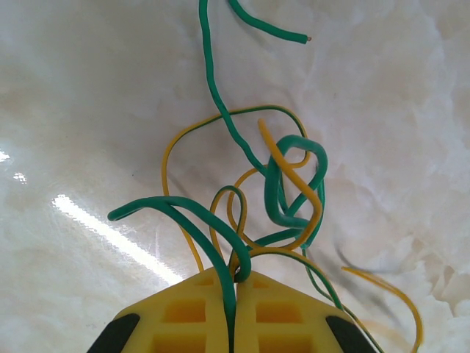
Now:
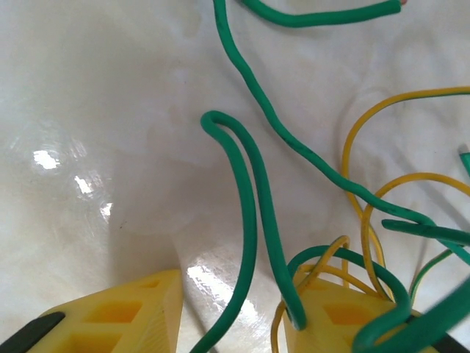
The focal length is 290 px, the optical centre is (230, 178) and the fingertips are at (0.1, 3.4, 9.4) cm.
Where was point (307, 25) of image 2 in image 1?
[258, 26]
